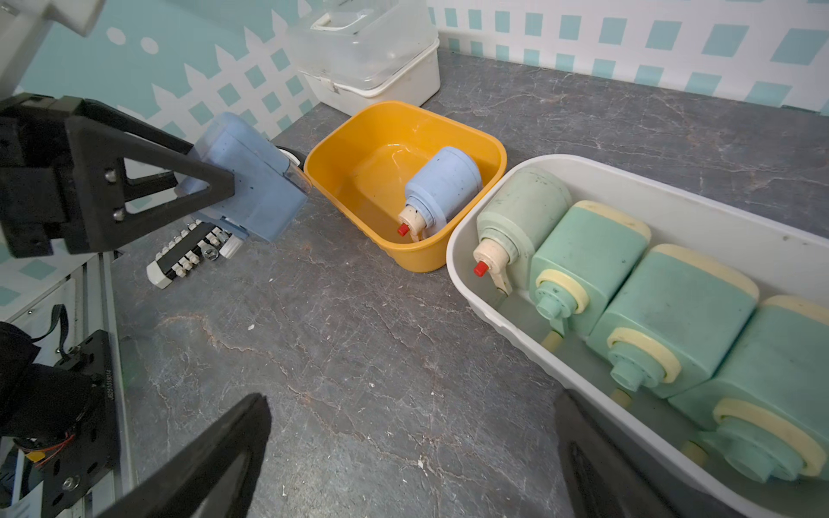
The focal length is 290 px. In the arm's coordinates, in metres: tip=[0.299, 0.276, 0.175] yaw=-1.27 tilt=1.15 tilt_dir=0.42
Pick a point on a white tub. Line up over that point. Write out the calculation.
White tub: pixel (709, 232)
Spot straight below the gripper: (466, 462)
Offset right in the picture: about 0.205 m
Offset up in the picture: about 0.130 m
Picture right, in the arm's axes = (cos(yaw), sin(yaw)) = (cos(-1.27), sin(-1.27)) = (0.296, -0.955)
Picture up, in the arm's axes = (-sin(yaw), cos(yaw)) = (0.955, 0.296)
Move = offset right * picture right + offset up * picture up = 0.205 * (0.296, -0.955) + 0.130 * (0.955, 0.296) = (0.185, -0.157) m
New position = tip + move = (0.299, 0.276) + (0.185, -0.157) = (0.484, 0.119) m
Distance to move = sqrt(0.185^2 + (-0.157)^2) = 0.243 m
Lined up to begin with (within 0.02 m)? 0.243 >= 0.02, so no
